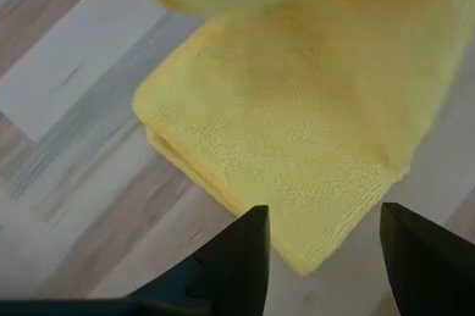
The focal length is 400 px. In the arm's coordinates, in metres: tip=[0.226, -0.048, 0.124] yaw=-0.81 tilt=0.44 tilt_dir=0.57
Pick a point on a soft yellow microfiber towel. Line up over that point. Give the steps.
Soft yellow microfiber towel: at (287, 105)
Spot straight below the gripper: (285, 202)
Error right in the image ≈ 0.001 m
Error up in the image ≈ 0.059 m
Image right, in the arm's axes = (cos(yaw), sin(yaw)) = (cos(-0.81), sin(-0.81)) = (0.689, -0.724)
Image up, in the arm's axes = (-sin(yaw), cos(yaw)) = (0.724, 0.689)
Move = error right * image right + error up * image up = 0.001 * (0.689, -0.724) + 0.059 * (0.724, 0.689) = (0.043, 0.040) m
Target = tip + move = (0.226, -0.048) + (0.043, 0.040) = (0.269, -0.008) m
Distance to move = sqrt(0.043^2 + 0.040^2) = 0.059 m
Lined up before the move (within 0.02 m)? 0.059 >= 0.02, so no
